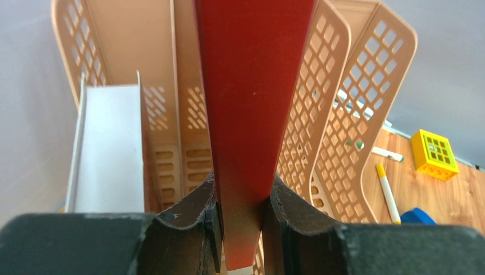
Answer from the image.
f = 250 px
How much jaw opening does the small yellow gridded box require? (Unit: centimetres) Number only.
Answer:
7.9
Which is closer to the camera if you compare the organizer @ (116, 39) and the small yellow gridded box?
Answer:
organizer
